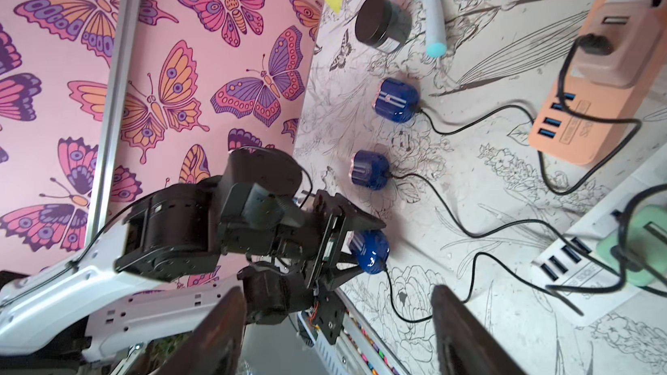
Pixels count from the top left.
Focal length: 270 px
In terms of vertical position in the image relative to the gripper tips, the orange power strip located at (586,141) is further up.
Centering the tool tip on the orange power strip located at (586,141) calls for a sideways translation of 19 centimeters to the right.
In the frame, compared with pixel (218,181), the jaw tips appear lower.
